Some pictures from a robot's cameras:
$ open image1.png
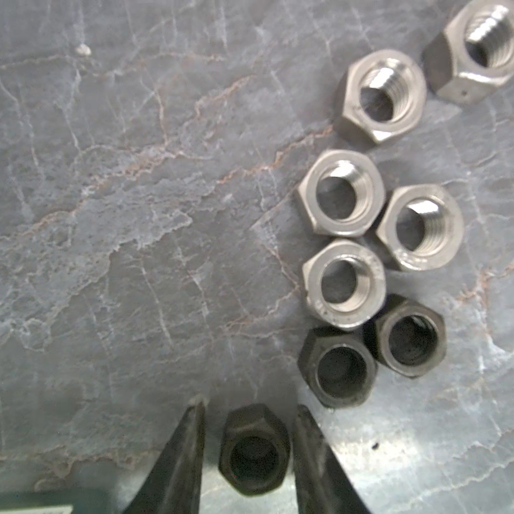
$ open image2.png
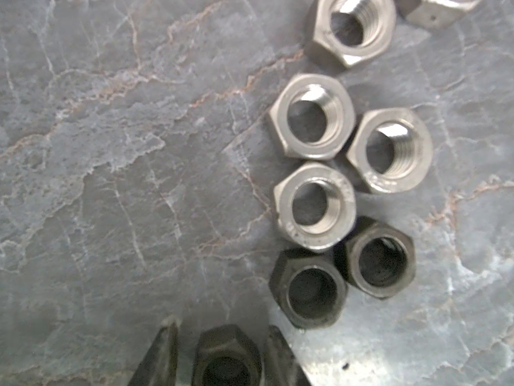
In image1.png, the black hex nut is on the right.
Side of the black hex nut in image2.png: right.
